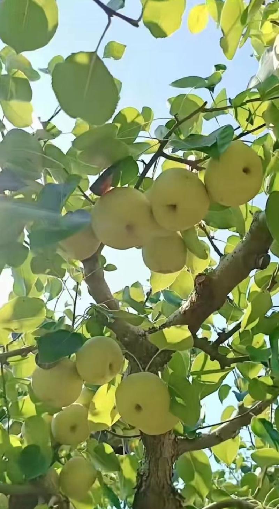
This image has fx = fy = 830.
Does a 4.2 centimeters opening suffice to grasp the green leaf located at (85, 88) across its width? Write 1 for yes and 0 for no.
0
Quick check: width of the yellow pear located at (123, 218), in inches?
Looks like 2.9 inches.
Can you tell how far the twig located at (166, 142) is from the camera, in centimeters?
95.7 centimeters, roughly.
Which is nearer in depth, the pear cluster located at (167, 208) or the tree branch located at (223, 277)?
The pear cluster is closer to the camera.
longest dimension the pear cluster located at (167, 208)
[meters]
Maybe 0.246 meters.
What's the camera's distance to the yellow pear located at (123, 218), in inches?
37.5 inches from the camera.
